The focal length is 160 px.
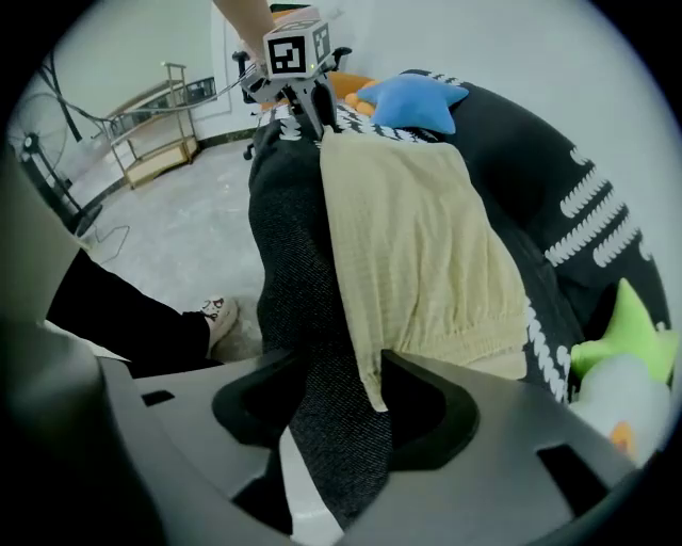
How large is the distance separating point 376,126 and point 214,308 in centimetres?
74.2

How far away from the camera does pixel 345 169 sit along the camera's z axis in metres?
0.18

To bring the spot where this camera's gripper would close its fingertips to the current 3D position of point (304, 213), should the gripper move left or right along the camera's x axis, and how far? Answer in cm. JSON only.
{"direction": "left", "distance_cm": 3.5}

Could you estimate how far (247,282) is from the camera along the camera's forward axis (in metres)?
0.53

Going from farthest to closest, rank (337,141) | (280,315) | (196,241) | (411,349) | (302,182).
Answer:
(196,241)
(337,141)
(302,182)
(280,315)
(411,349)

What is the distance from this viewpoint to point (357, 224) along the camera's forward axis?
0.418ft

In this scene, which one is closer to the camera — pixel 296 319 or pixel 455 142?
pixel 296 319

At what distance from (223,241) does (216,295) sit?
0.23 m

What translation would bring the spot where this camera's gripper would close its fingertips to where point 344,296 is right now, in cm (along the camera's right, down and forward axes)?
(0.8, -3.7, 0.3)

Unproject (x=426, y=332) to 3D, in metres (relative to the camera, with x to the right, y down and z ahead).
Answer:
(0.063, 0.044, 0.109)

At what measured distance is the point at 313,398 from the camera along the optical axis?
10.5 cm

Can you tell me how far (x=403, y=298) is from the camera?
0.368 ft

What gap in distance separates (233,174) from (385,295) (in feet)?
3.77

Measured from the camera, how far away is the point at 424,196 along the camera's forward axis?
150 mm

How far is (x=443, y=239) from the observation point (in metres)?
0.13

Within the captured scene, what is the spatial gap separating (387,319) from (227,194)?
968mm

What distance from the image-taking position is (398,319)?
0.11m

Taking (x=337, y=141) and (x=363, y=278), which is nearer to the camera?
(x=363, y=278)

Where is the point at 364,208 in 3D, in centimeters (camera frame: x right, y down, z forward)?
(2.0, -5.8, 13.6)

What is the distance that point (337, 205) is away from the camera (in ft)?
0.44

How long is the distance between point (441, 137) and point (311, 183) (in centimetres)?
53.7

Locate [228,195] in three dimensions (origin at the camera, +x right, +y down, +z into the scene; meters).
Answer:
(-0.592, -0.407, 0.685)

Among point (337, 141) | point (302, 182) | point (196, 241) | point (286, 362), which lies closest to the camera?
point (286, 362)

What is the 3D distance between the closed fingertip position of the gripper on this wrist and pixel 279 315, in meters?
0.05

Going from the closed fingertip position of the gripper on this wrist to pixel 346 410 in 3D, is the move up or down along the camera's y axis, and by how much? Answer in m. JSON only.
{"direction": "down", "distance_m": 0.044}

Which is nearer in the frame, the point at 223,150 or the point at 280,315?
the point at 280,315

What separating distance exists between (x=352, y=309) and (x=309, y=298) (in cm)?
4.0
